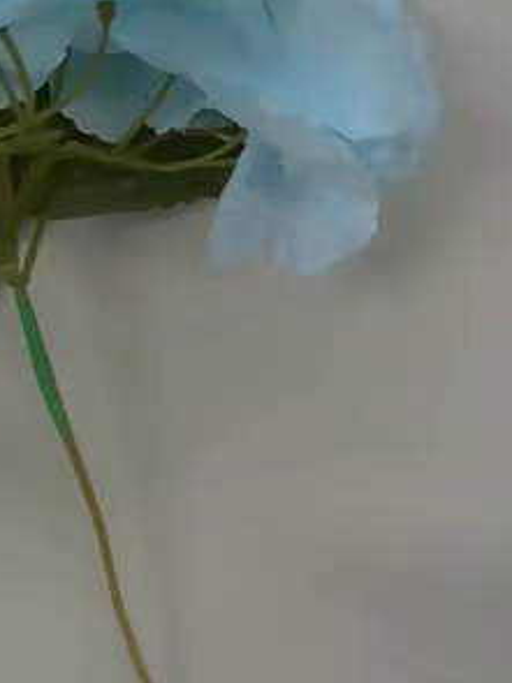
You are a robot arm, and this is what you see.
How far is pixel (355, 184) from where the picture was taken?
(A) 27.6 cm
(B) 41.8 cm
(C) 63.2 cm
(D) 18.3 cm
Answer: (D)
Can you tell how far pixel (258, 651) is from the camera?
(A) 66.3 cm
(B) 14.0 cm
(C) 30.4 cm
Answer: (C)
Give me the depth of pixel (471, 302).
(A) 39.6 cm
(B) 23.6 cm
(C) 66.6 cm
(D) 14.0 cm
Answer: (B)
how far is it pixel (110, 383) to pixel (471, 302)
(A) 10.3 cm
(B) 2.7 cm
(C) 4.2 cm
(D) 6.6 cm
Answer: (A)
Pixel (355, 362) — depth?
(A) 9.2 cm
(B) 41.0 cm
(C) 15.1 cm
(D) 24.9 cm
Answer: (D)
